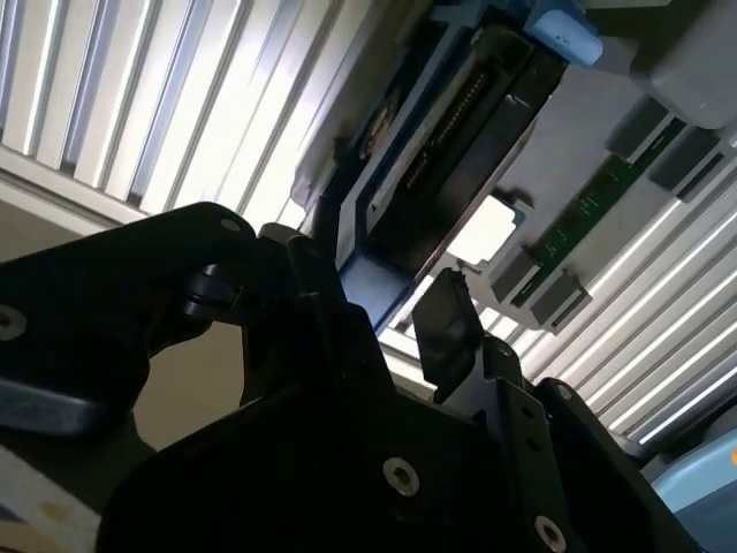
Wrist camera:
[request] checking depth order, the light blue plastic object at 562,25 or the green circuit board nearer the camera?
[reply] light blue plastic object
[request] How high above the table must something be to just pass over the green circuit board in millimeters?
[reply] 30
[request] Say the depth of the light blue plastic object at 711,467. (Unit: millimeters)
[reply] 362
